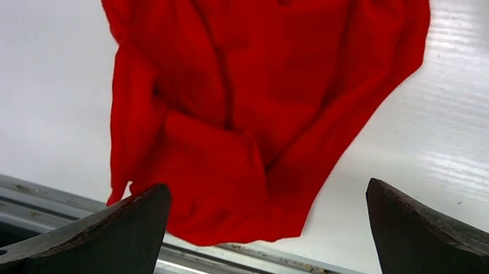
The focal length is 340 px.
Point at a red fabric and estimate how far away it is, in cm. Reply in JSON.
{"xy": [265, 43], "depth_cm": 24.9}
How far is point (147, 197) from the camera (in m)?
0.125
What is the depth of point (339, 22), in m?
0.217
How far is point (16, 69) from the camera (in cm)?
30.8
